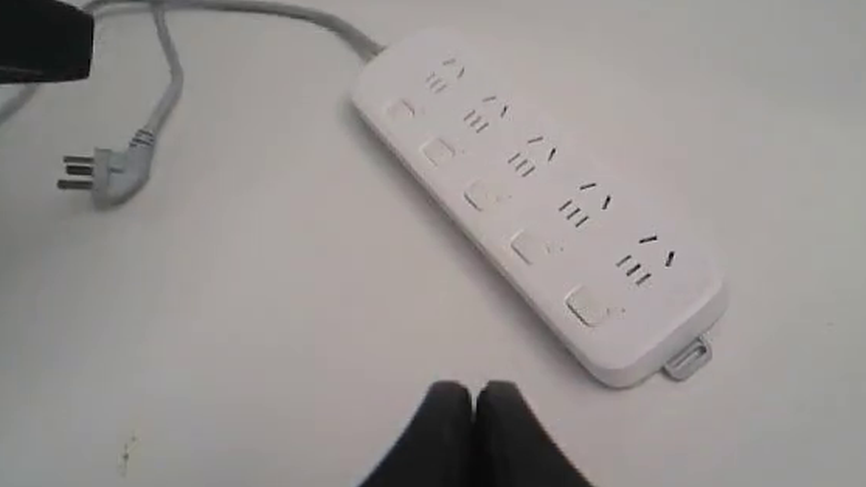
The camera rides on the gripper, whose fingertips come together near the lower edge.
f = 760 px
[request] my fingertips and the strip seen at <534, 202>: how far apart in cm? Leave out the unit.
[reply] 24.1
